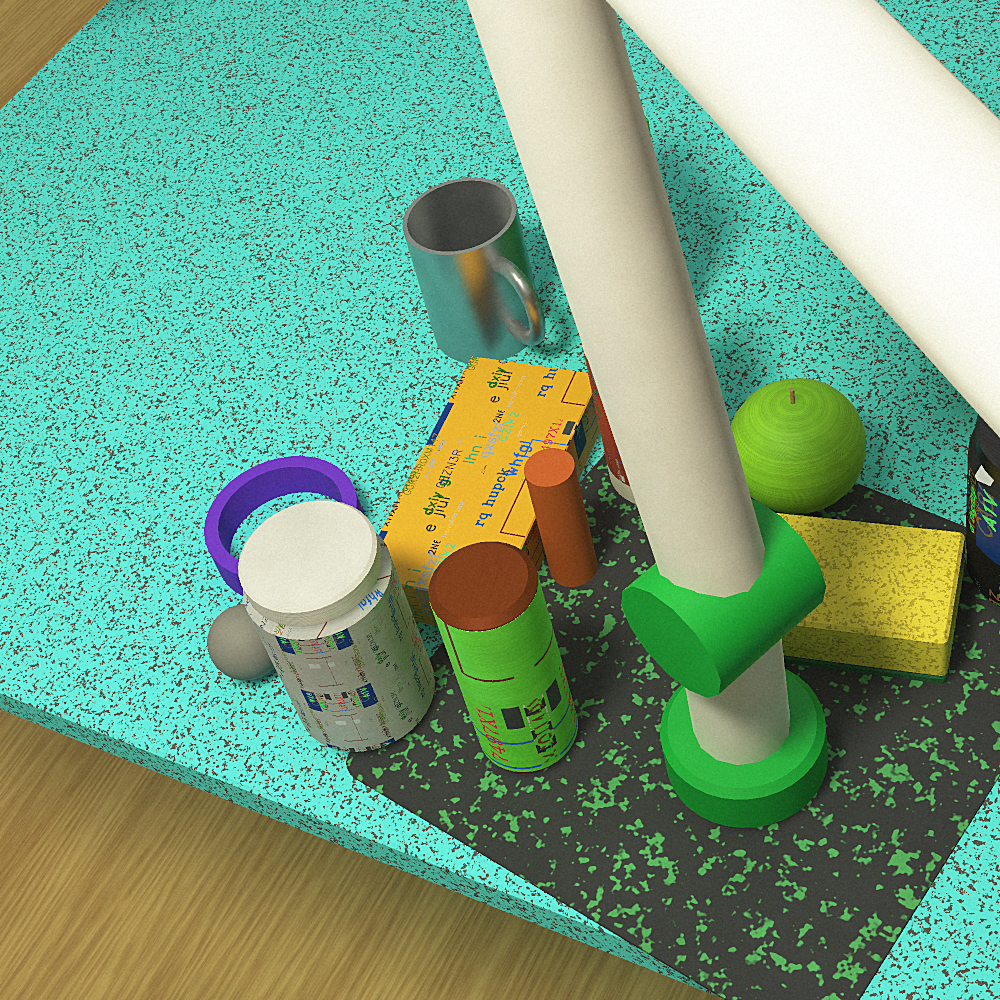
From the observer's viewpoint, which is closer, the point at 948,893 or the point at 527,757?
the point at 948,893

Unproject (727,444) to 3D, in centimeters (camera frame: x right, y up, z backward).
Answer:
(9.3, 2.3, -70.4)

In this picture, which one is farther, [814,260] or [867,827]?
[814,260]

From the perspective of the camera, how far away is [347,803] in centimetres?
91.1

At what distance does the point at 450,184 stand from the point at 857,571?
1.213 ft

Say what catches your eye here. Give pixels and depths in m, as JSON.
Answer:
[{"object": "sponge", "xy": [880, 599], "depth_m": 0.883}, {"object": "ball", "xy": [237, 646], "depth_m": 0.945}]

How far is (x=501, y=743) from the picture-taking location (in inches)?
34.54

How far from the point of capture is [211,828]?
187.1 cm

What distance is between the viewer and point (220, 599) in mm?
1019

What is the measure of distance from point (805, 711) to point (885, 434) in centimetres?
22.3

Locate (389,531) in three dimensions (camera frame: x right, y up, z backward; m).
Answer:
(-0.063, -0.018, -0.980)

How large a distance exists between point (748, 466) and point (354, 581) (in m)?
0.239

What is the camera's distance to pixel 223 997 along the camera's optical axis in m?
1.738

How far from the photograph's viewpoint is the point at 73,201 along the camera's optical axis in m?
1.304

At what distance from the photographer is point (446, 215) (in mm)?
1099

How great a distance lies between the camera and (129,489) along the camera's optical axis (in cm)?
109.3

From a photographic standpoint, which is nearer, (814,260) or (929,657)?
(929,657)

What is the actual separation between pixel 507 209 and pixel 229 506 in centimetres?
25.3
